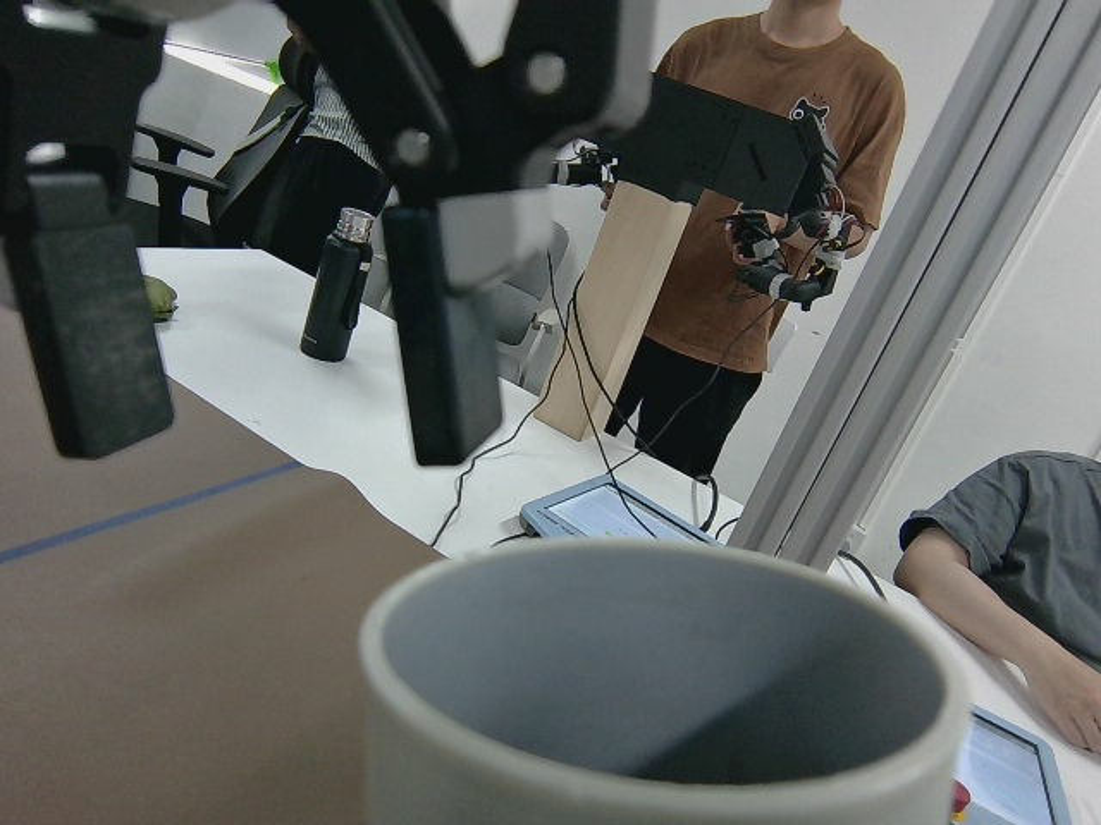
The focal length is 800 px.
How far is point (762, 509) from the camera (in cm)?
49.9
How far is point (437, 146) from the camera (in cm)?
12.8
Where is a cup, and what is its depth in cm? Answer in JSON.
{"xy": [572, 683], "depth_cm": 15.1}
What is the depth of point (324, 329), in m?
1.181
